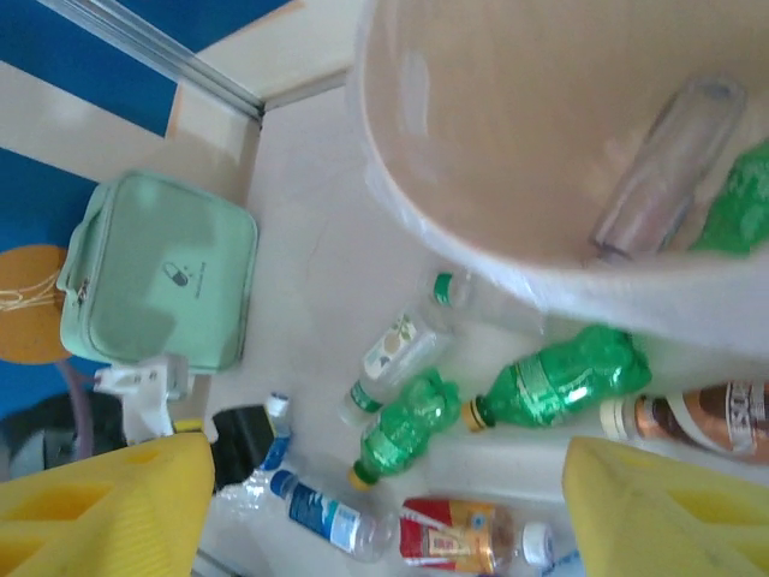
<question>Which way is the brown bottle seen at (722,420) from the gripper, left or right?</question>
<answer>Right</answer>
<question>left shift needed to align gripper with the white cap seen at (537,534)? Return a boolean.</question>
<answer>False</answer>
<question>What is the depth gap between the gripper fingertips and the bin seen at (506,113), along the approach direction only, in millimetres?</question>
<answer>287 mm</answer>
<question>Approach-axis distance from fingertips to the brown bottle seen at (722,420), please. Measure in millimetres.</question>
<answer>172 mm</answer>
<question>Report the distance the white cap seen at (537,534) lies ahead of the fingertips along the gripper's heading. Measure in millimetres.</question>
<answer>182 mm</answer>
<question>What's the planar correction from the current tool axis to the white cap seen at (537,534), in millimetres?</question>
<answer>Right 123 mm, down 276 mm</answer>
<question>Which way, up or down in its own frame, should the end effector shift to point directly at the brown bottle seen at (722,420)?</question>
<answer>Down</answer>
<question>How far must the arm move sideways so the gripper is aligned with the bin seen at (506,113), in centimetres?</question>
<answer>Right 8.4 cm</answer>
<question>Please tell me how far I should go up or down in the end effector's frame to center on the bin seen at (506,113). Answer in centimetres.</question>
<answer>Up 3.3 cm</answer>
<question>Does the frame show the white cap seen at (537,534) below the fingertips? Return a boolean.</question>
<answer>True</answer>
